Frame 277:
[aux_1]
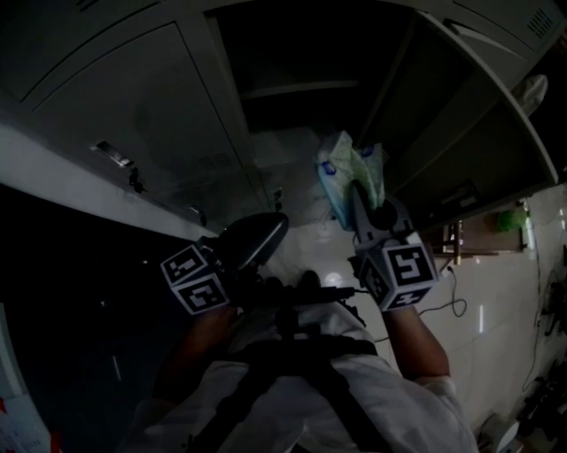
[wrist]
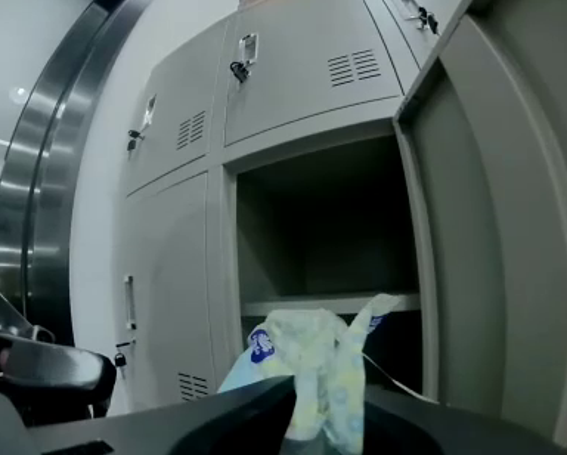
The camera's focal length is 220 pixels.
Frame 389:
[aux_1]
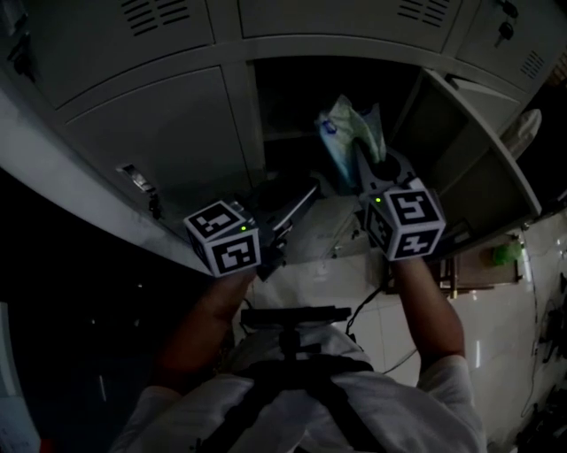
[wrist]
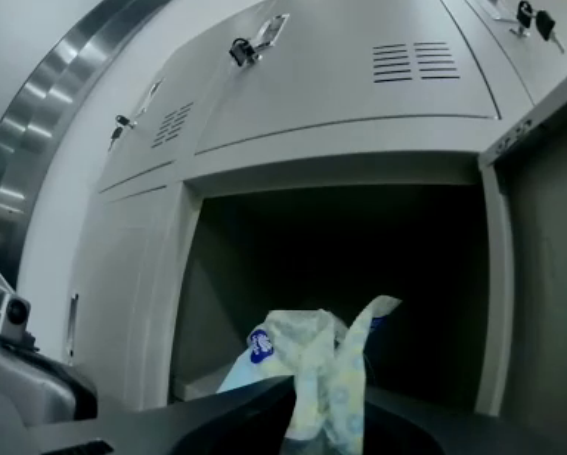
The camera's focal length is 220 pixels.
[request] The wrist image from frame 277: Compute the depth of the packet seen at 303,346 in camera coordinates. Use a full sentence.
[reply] The packet seen at 303,346 lies at roughly 0.115 m from the camera.
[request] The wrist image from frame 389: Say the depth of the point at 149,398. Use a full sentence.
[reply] Seen from the camera, the point at 149,398 lies at a depth of 0.161 m.
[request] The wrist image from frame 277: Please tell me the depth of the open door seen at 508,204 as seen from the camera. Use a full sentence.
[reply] From the lens, the open door seen at 508,204 is about 0.096 m away.
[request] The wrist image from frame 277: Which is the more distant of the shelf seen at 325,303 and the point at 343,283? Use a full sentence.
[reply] Ranking the shelf seen at 325,303 and the point at 343,283 by depth, the farther comes out as the point at 343,283.
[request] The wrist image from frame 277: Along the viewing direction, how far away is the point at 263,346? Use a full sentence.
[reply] The distance from the camera to the point at 263,346 is 0.126 m.
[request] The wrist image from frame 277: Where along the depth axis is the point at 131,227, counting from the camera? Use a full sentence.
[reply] The depth of the point at 131,227 is 0.438 m.
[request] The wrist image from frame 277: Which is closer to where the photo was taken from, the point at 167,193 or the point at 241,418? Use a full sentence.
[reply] In the comparison between the point at 167,193 and the point at 241,418, the closer to the camera is the point at 241,418.
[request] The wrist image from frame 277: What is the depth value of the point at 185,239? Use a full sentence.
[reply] The point at 185,239 has a depth from the camera of 0.349 m.
